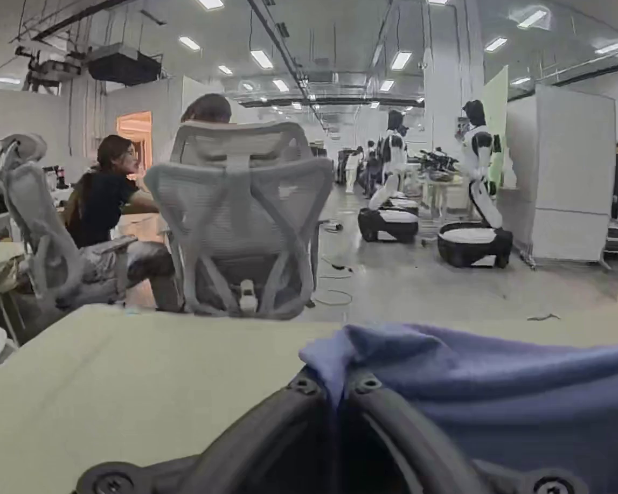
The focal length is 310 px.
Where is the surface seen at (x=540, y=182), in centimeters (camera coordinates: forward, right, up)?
(225.8, 213.5, 58.9)

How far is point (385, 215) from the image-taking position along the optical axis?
3.345 m

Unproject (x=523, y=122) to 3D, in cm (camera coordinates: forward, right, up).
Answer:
(242.8, 216.4, 126.6)

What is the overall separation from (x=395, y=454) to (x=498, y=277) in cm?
270.3

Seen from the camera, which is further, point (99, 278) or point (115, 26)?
point (115, 26)

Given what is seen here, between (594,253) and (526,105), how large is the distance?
168.8 centimetres

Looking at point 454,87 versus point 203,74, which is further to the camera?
point 203,74

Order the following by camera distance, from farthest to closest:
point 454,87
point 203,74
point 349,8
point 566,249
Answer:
point 203,74 → point 349,8 → point 454,87 → point 566,249

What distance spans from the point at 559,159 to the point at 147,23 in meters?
7.901

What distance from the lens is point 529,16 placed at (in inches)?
162.24

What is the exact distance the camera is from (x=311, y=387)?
96 mm

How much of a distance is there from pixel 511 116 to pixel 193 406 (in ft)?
12.220

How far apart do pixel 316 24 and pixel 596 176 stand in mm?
6466

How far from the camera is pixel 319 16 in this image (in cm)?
558.7

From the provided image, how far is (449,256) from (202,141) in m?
2.467

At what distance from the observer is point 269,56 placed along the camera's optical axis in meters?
6.502

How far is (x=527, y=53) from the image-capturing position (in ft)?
15.163

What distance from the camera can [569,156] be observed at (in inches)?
82.12

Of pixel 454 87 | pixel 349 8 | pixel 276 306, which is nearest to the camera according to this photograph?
pixel 276 306

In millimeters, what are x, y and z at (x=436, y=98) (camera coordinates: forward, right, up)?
(4813, 2287, 2705)

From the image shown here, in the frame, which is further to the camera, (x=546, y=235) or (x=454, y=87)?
(x=454, y=87)

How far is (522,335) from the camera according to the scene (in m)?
0.687

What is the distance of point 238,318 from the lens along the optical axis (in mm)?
881
